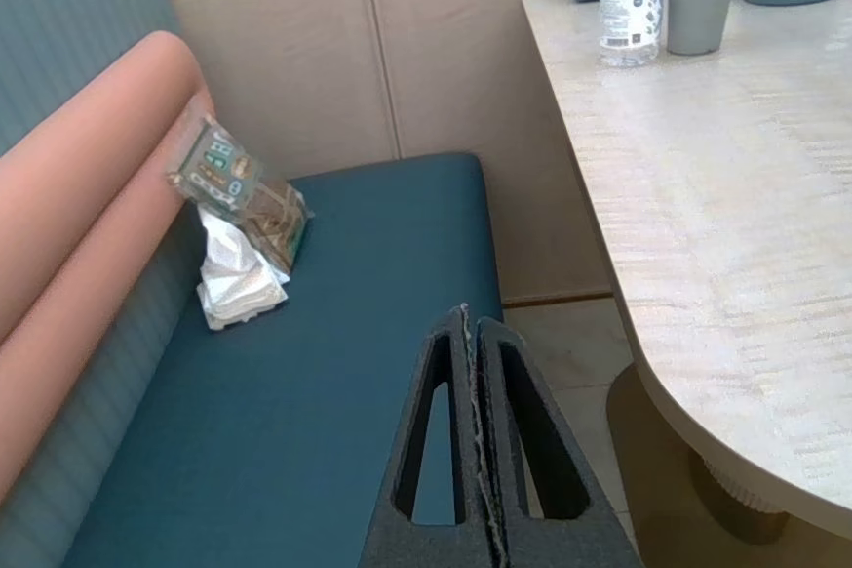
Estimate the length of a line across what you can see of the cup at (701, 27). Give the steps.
Physical span ~ 6.3 cm
Endpoints: (667, 27), (723, 27)
Span in pixels = 723 - 667 = 56 px
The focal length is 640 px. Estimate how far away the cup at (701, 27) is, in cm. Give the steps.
Depth = focal length * physical span / span in pixels = 640 * 6.3 / 56 = 72.0 cm
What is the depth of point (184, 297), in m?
1.06
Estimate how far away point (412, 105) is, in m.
1.34
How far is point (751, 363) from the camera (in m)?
0.36
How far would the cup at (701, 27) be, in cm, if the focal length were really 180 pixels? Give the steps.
Depth = focal length * physical span / span in pixels = 180 * 6.3 / 56 = 20.2 cm
